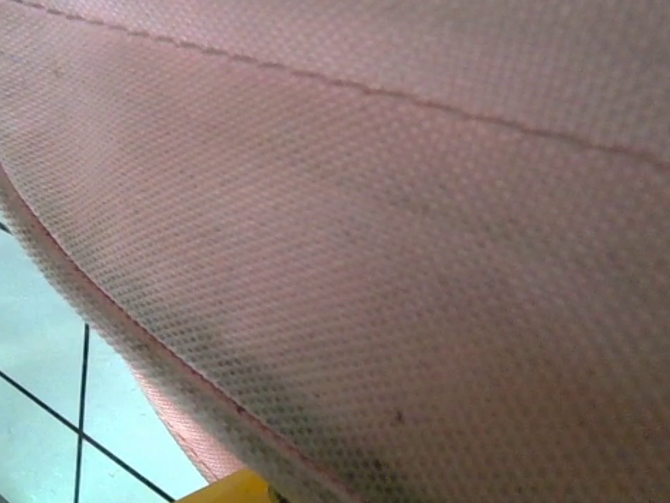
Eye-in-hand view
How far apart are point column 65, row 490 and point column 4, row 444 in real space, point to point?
2.6 inches
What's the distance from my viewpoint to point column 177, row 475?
10.5 inches
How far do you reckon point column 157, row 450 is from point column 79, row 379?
2.6 inches
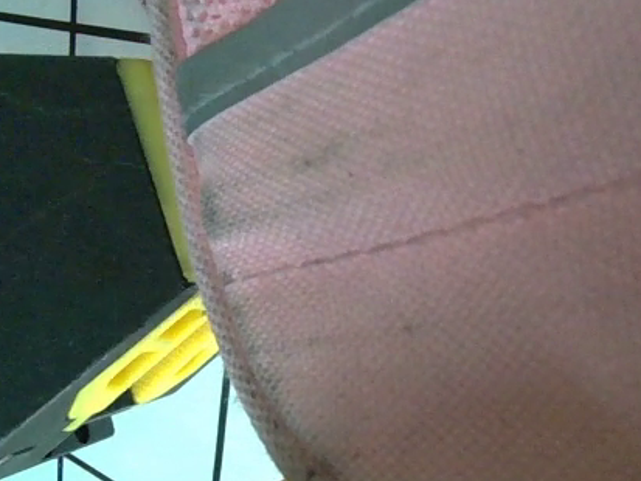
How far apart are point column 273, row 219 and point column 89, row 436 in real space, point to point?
4.2 inches
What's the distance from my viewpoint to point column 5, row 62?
3.6 inches
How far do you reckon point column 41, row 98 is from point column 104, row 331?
1.4 inches
